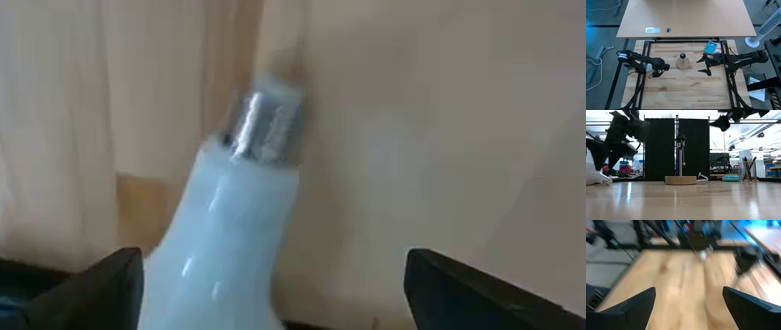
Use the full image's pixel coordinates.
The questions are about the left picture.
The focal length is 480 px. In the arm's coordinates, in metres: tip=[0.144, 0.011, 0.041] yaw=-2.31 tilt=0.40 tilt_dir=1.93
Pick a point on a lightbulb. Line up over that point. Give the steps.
Lightbulb: pixel (222, 307)
Going straight down, the gripper lands at: (294, 160)
Error right in the image ~ -0.017 m
Error up in the image ~ -0.045 m
Image right, in the arm's axes = (cos(yaw), sin(yaw)) = (cos(-2.31), sin(-2.31)) = (-0.674, -0.739)
Image up, in the arm's axes = (-sin(yaw), cos(yaw)) = (0.739, -0.674)
Move = error right * image right + error up * image up = -0.017 * (-0.674, -0.739) + (-0.045) * (0.739, -0.674) = (-0.022, 0.043) m
New position = tip + move = (0.144, 0.011) + (-0.022, 0.043) = (0.122, 0.054) m
Length of the move = sqrt((-0.022)**2 + 0.043**2) = 0.048 m
Lined up to begin with (within 0.02 m)? 0.048 >= 0.02, so no
